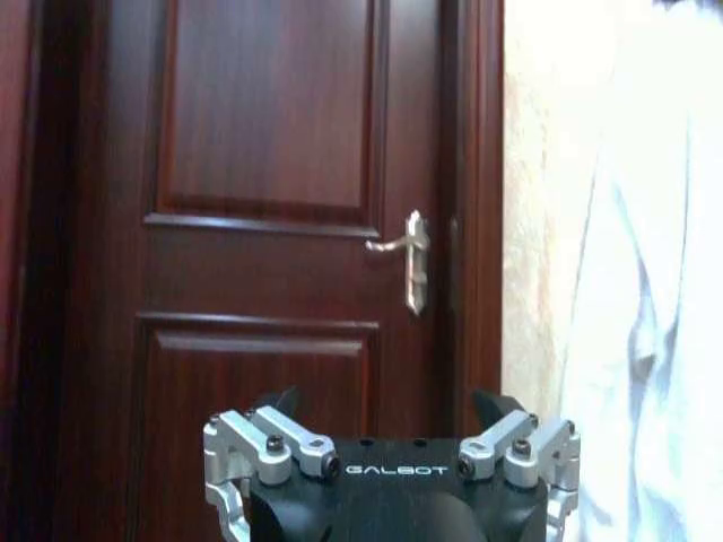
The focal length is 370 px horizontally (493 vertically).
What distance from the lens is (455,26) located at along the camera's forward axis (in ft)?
2.26

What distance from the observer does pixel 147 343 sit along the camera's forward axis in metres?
0.66

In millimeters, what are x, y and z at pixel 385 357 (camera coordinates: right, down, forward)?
(36, 116, 709)

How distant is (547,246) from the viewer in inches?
25.53

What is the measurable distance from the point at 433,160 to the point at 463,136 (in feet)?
0.32

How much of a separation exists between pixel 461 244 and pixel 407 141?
0.662 ft

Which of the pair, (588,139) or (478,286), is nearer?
(478,286)

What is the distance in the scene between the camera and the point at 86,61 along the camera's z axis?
65.6 centimetres

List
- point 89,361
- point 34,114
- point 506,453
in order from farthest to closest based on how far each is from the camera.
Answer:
1. point 89,361
2. point 34,114
3. point 506,453

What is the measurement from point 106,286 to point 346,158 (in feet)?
1.53

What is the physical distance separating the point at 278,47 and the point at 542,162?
20.32 inches

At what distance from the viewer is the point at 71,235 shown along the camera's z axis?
25.19 inches

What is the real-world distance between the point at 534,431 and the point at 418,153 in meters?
0.63

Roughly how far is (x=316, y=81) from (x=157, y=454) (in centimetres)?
59.2

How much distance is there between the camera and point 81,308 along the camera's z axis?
647mm

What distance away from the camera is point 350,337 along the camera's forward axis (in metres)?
0.70

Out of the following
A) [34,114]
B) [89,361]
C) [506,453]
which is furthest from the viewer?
[89,361]

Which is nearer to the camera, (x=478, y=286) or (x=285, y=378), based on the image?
(x=478, y=286)

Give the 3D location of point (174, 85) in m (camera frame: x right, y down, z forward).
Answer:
(-0.358, -0.266, 0.683)

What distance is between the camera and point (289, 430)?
148 millimetres

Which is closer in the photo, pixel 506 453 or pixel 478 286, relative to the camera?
pixel 506 453

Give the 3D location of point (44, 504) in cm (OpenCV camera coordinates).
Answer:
(-53.2, 28.2, 60.9)

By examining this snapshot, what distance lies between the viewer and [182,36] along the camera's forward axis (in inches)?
27.08
